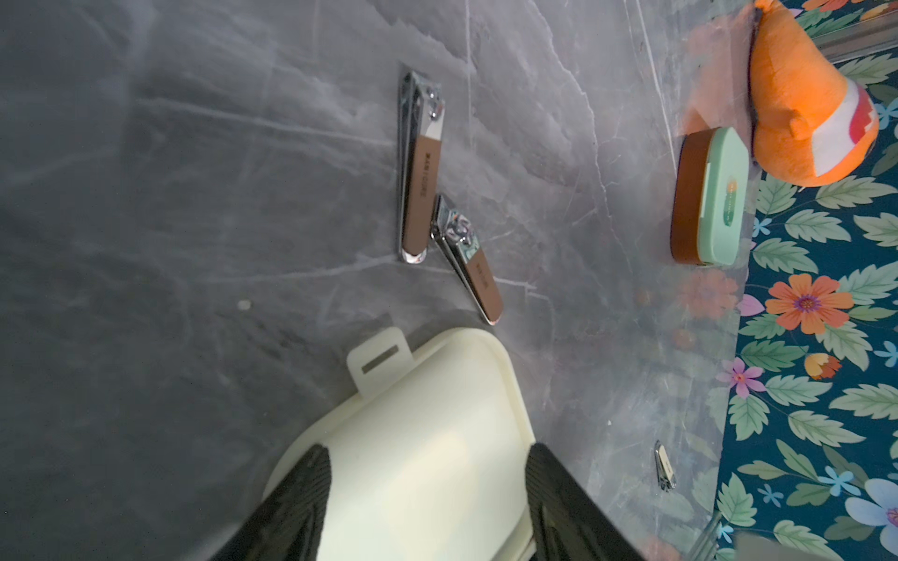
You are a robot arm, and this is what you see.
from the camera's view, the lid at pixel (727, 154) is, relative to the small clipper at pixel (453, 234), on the right.
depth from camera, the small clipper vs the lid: closer
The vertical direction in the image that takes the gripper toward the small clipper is up.
